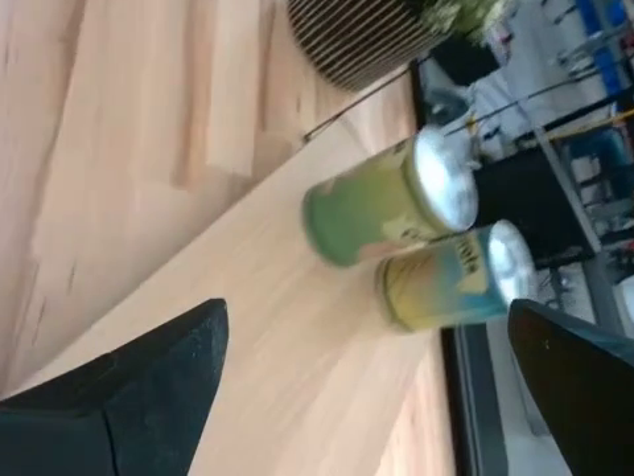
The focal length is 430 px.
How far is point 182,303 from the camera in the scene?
0.745ft

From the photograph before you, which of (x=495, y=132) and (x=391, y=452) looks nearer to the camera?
(x=391, y=452)

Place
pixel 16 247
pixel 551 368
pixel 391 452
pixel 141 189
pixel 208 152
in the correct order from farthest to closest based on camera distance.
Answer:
pixel 391 452 → pixel 208 152 → pixel 141 189 → pixel 16 247 → pixel 551 368

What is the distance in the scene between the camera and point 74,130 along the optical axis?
25.8cm

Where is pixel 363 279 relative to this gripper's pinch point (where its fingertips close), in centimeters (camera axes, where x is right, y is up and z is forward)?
(2.2, -1.3, 22.6)

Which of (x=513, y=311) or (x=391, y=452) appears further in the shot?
(x=391, y=452)

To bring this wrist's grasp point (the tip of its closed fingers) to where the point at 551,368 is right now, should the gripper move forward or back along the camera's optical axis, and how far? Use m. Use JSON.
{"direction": "back", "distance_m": 0.021}

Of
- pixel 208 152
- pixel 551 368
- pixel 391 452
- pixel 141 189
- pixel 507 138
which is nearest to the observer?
pixel 551 368

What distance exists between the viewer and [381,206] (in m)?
0.26

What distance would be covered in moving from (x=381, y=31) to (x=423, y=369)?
0.33m

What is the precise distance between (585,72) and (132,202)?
5.18m

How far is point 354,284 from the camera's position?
1.063ft

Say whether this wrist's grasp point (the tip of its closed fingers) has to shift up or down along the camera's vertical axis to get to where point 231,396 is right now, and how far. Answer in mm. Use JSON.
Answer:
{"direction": "down", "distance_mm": 65}

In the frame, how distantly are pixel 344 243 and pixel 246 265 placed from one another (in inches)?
2.61

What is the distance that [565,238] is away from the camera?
2088mm

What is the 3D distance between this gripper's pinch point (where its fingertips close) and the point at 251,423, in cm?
15.8

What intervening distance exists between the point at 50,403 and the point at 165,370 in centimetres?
1.9

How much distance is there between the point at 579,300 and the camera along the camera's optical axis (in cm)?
245.7

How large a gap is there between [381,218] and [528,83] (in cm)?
432.3

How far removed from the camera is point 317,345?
28.2cm

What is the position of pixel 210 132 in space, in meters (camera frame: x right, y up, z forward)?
(-0.080, 0.080, 0.328)

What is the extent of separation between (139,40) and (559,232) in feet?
7.40

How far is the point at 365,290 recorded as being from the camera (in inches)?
13.03

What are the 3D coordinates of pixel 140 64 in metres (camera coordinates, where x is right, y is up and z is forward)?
(-0.122, 0.121, 0.302)

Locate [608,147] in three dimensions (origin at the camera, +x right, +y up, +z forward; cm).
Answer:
(172.2, 53.5, 243.7)

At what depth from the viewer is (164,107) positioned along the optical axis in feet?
1.00

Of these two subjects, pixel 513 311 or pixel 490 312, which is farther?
pixel 490 312
